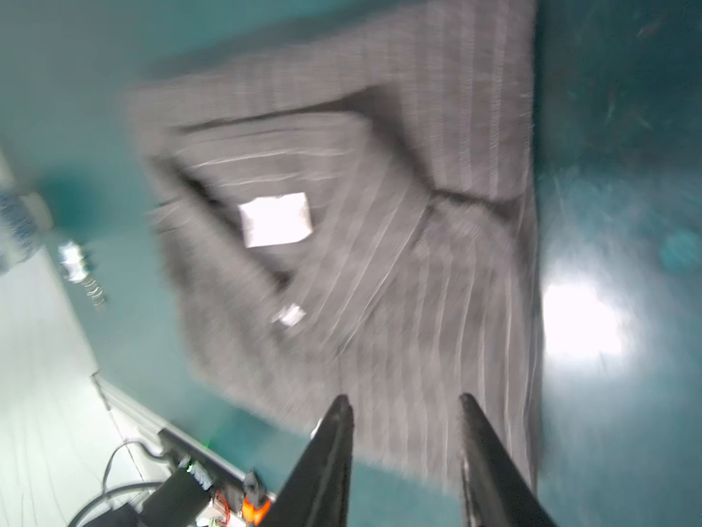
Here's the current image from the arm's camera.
Query: Which way and how far, horizontally and vertically, to line the fingers up with the blurred shirt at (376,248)?
Result: Left: 0.008 m, up: 0.007 m.
Query: What forward distance along the gripper's pointing direction separates the fingertips from the blurred shirt?
A: 0.156 m
B: 0.079 m
Result: B
